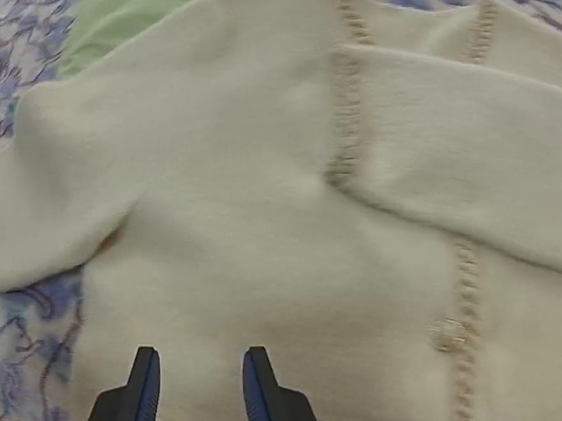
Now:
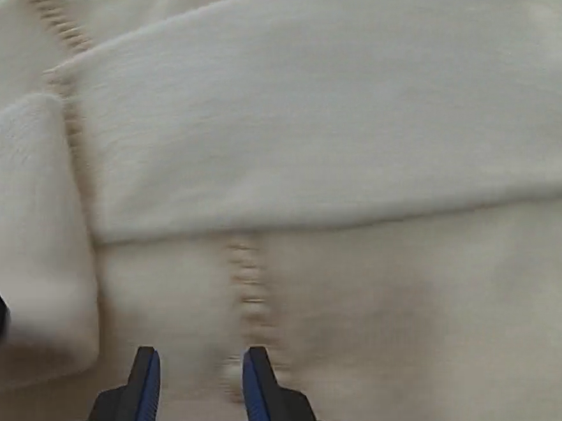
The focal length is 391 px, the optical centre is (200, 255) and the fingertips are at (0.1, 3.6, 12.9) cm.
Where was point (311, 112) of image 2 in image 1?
[520, 178]
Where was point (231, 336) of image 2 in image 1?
[450, 304]
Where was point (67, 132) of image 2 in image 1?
[348, 101]
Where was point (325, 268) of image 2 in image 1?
[509, 281]
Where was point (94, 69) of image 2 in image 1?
[379, 65]
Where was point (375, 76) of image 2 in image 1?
[558, 171]
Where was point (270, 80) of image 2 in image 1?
[502, 143]
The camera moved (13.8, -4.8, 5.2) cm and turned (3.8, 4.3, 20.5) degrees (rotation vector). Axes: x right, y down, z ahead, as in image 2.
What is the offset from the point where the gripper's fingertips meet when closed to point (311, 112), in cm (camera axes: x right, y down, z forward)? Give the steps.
Same point in image 1: (520, 178)
Lens distortion: too large to triangulate
Depth: about 19.4 cm
Right of the camera: about 5.9 cm
Down from the camera: about -7.7 cm
From the fingertips = (right, down, depth) - fingertips = (5.9, -7.7, 19.4) - (0.1, 3.6, 12.9) = (5.8, -11.3, 6.5) cm
Is that point where the fingertips would close? no
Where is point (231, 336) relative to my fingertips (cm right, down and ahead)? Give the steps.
Same point in image 1: (450, 304)
Lens distortion: too large to triangulate
Depth: about 18.1 cm
Right of the camera = (x - centre x) * depth / focal length = (231 - 200) * 18.1 / 391 = 1.4 cm
Down from the camera = (y - centre y) * depth / focal length = (336 - 255) * 18.1 / 391 = 3.7 cm
From the fingertips = (right, down, depth) - fingertips = (1.4, 3.7, 18.1) - (0.1, 3.6, 12.9) = (1.3, 0.1, 5.2) cm
Is that point where the fingertips would close? no
